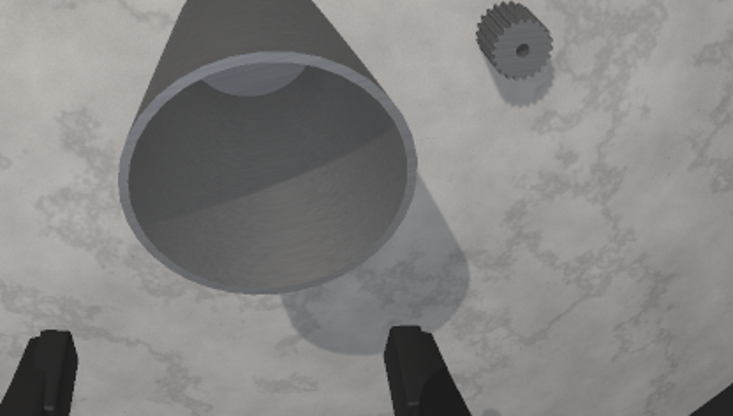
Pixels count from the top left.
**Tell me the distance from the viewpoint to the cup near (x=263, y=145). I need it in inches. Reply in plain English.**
Seen from the camera, the cup near (x=263, y=145) lies at a depth of 10.6in.

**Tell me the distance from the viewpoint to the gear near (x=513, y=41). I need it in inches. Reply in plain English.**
Seen from the camera, the gear near (x=513, y=41) lies at a depth of 11.0in.

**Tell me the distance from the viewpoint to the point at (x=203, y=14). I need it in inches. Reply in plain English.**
Seen from the camera, the point at (x=203, y=14) lies at a depth of 8.3in.

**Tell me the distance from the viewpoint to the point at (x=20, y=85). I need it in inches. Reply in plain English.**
Seen from the camera, the point at (x=20, y=85) lies at a depth of 10.5in.

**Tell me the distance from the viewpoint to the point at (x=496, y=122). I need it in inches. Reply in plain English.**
Seen from the camera, the point at (x=496, y=122) lies at a depth of 13.0in.

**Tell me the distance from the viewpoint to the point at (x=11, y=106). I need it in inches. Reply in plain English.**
Seen from the camera, the point at (x=11, y=106) lies at a depth of 10.7in.

